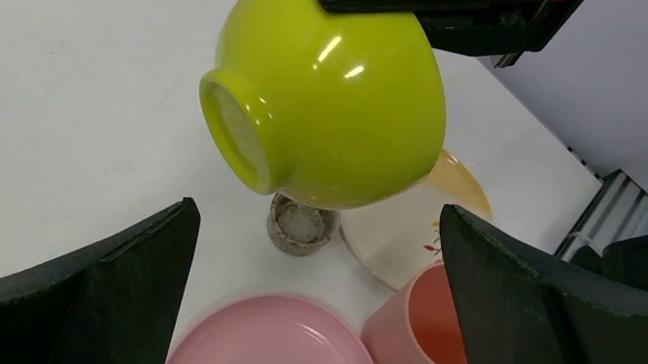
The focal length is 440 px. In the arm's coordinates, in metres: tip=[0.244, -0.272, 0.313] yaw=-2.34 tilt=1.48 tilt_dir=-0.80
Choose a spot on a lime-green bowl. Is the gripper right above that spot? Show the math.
Lime-green bowl: pixel (322, 103)
Spot straight below the gripper: (218, 355)
Offset right in the picture ≈ -0.007 m, ignoring height (the point only appears right of the landing spot because of the viewpoint)
Offset up in the picture ≈ 0.027 m
Picture right, in the arm's axes = (cos(yaw), sin(yaw)) = (cos(-2.34), sin(-2.34)) = (-0.696, -0.718)
Picture up, in the arm's axes = (-sin(yaw), cos(yaw)) = (0.718, -0.696)
Move = offset right · picture right + offset up · picture up = -0.007 · (-0.696, -0.718) + 0.027 · (0.718, -0.696) = (0.024, -0.014) m
New position = tip + move = (0.244, -0.272) + (0.024, -0.014) = (0.268, -0.286) m
Distance to move = √(0.024² + (-0.014)²) = 0.028 m
Lined up (within 0.02 m)? 0.028 ≥ 0.02, so no
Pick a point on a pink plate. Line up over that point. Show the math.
Pink plate: pixel (273, 358)
Spot straight below the gripper: (218, 355)
Offset right in the picture ≈ 0.050 m
Offset up in the picture ≈ 0.002 m
Picture right, in the arm's axes = (cos(yaw), sin(yaw)) = (cos(-2.34), sin(-2.34)) = (-0.696, -0.718)
Picture up, in the arm's axes = (-sin(yaw), cos(yaw)) = (0.718, -0.696)
Move = offset right · picture right + offset up · picture up = 0.050 · (-0.696, -0.718) + 0.002 · (0.718, -0.696) = (-0.033, -0.037) m
New position = tip + move = (0.244, -0.272) + (-0.033, -0.037) = (0.211, -0.309) m
Distance to move = √((-0.033)² + (-0.037)²) = 0.050 m
Lined up before the move (within 0.02 m)? 0.050 ≥ 0.02, so no
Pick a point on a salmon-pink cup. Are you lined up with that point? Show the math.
Salmon-pink cup: pixel (430, 338)
Spot straight below the gripper: (218, 355)
Offset right in the picture ≈ 0.180 m
Offset up in the picture ≈ 0.018 m
Picture right, in the arm's axes = (cos(yaw), sin(yaw)) = (cos(-2.34), sin(-2.34)) = (-0.696, -0.718)
Picture up, in the arm's axes = (-sin(yaw), cos(yaw)) = (0.718, -0.696)
Move = offset right · picture right + offset up · picture up = 0.180 · (-0.696, -0.718) + 0.018 · (0.718, -0.696) = (-0.112, -0.142) m
New position = tip + move = (0.244, -0.272) + (-0.112, -0.142) = (0.132, -0.414) m
Distance to move = √((-0.112)² + (-0.142)²) = 0.181 m
Lined up (within 0.02 m)? 0.181 ≥ 0.02, so no
